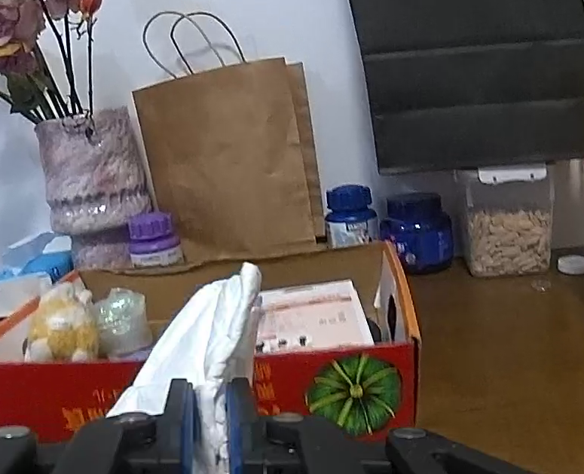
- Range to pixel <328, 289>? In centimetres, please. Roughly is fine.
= 46
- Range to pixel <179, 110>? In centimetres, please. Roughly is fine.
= 65
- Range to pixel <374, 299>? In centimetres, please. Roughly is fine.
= 54
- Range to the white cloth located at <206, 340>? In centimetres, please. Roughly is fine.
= 14
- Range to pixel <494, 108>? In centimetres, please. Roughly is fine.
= 54
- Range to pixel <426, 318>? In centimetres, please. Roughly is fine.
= 52
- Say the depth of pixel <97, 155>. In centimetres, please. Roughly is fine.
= 63
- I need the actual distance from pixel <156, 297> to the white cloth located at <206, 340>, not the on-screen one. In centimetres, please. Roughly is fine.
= 43
